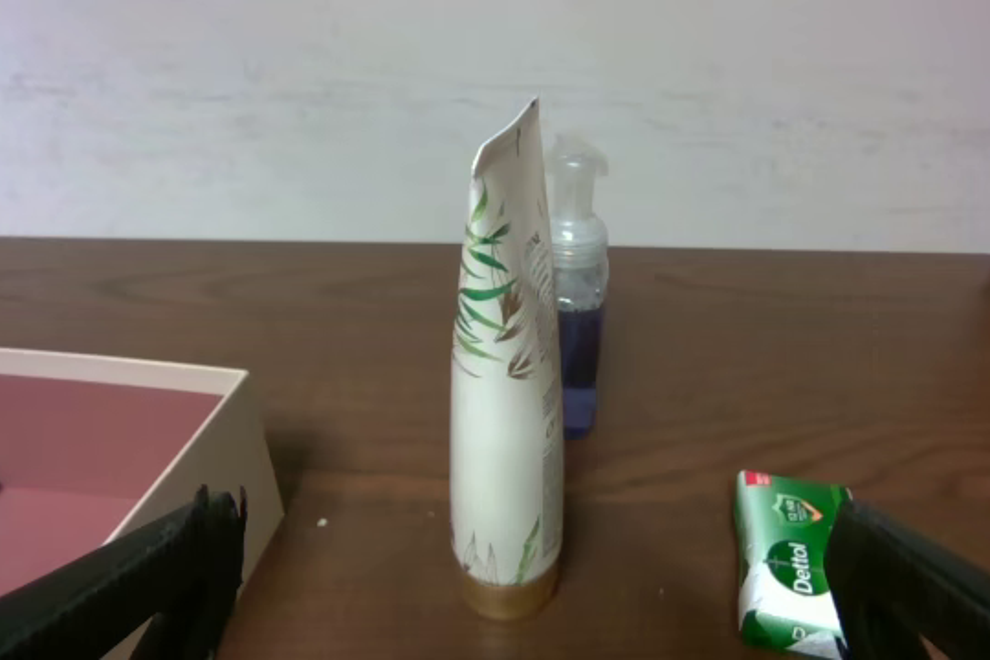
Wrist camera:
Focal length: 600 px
Query: Robot, is the green Dettol soap under 140 millimetres from your finger tips?
A: Yes B: No
Result: B
Query: how far forward along the tool axis is the white leaf-printed tube relative to the finger tips
A: 26 millimetres B: 104 millimetres C: 52 millimetres
Result: B
Query: how far left or right do the fingers have to go to be in line with the white leaf-printed tube
Result: Left 9 millimetres
